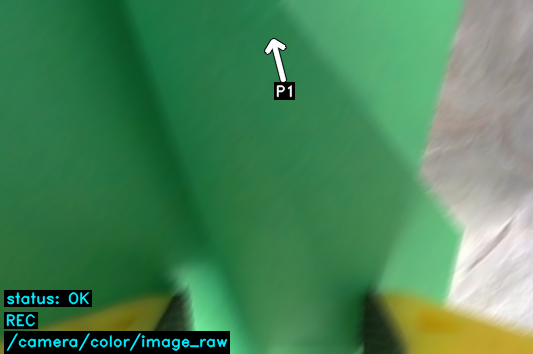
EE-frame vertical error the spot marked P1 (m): up: 0.044
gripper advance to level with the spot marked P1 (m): 0.007
